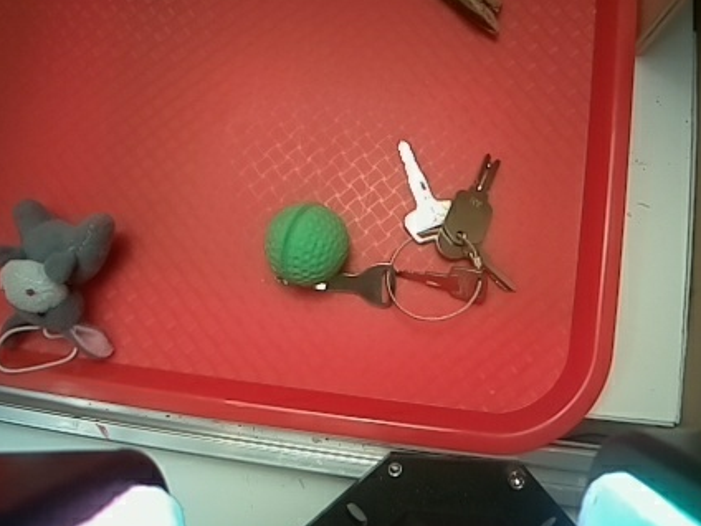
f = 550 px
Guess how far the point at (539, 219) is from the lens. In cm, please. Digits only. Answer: 30.0
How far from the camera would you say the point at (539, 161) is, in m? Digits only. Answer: 0.304
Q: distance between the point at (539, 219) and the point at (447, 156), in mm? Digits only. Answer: 62
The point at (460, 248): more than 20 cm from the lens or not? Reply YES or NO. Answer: YES
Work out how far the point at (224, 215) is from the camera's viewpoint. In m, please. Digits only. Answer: 0.308
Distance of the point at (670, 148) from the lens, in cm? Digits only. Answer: 30.5
